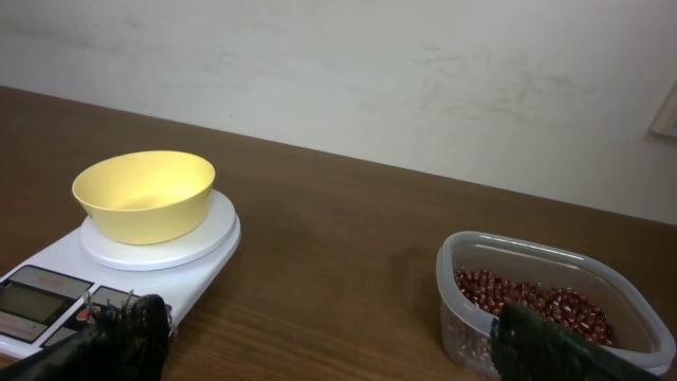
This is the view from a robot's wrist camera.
If you stood opposite the camera facing the lens, which side is the bowl at pixel (142, 192) on, right or left?
Answer:
right
Measuring sideways from the scale at pixel (86, 264), which edge of the frame, right or left, could a ruler reach in the shortest distance?
Answer:
left
